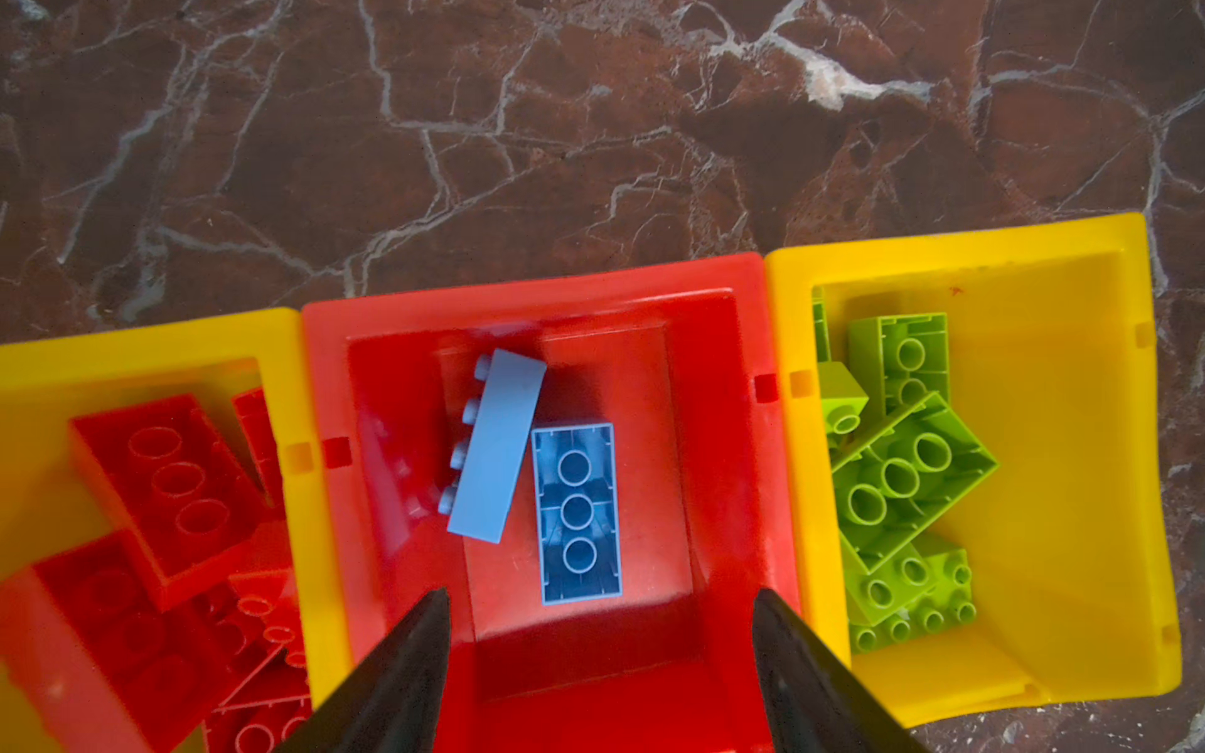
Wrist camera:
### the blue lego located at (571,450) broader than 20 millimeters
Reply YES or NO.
YES.

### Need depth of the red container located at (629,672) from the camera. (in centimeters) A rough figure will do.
Roughly 19 centimeters.

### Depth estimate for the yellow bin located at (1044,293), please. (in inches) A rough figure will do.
Roughly 6 inches.

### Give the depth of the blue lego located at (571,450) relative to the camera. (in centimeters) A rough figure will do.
Roughly 17 centimeters.

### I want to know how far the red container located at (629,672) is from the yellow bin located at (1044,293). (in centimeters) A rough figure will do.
Roughly 21 centimeters.

